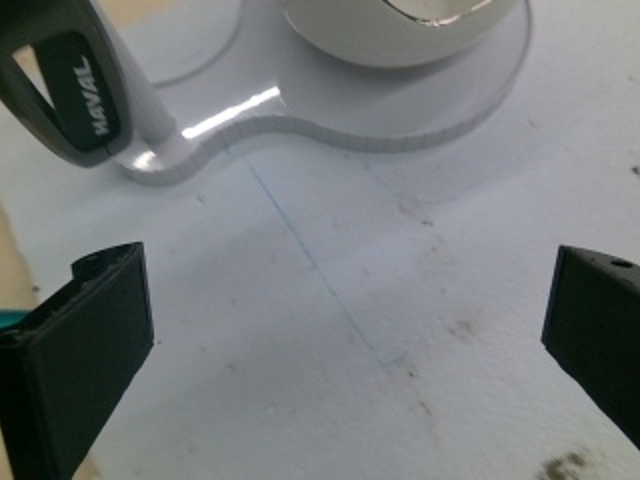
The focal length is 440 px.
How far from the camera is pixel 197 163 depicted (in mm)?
234

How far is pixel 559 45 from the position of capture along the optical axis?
0.26 metres

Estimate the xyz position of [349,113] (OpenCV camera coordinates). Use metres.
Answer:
(0.015, -0.068, 0.232)

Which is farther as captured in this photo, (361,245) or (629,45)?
(629,45)

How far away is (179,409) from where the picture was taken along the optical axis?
20.0 centimetres

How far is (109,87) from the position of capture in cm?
15.0

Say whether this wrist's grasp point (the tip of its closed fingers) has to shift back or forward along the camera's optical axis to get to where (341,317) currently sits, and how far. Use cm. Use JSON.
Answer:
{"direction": "forward", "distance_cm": 9.8}

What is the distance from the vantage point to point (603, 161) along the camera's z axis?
234 millimetres

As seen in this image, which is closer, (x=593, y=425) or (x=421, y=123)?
(x=593, y=425)

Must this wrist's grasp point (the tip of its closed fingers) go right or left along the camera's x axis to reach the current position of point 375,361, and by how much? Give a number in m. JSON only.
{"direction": "right", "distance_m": 0.020}

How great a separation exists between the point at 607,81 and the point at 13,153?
0.34 meters

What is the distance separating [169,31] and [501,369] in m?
0.26

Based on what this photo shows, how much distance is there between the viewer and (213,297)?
0.22 m

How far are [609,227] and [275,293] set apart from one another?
17.1 centimetres

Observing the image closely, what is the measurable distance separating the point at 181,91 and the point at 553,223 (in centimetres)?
21.0

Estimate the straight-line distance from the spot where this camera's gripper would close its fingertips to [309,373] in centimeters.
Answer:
10.6

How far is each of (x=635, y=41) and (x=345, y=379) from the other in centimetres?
25.4

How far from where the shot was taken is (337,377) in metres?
0.20

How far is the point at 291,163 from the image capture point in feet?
0.78

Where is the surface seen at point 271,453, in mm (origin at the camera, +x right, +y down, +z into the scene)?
(-22, 96, 193)

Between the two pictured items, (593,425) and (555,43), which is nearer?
(593,425)

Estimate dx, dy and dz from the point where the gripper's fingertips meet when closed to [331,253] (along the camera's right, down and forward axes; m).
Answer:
(0.000, -0.001, 0.108)

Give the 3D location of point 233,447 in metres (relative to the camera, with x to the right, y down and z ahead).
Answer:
(-0.040, 0.094, 0.194)

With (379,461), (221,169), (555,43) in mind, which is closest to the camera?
(379,461)

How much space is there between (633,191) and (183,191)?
236 mm

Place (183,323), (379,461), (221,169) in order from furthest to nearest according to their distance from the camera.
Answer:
(221,169) → (183,323) → (379,461)

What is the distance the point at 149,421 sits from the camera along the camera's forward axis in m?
0.20
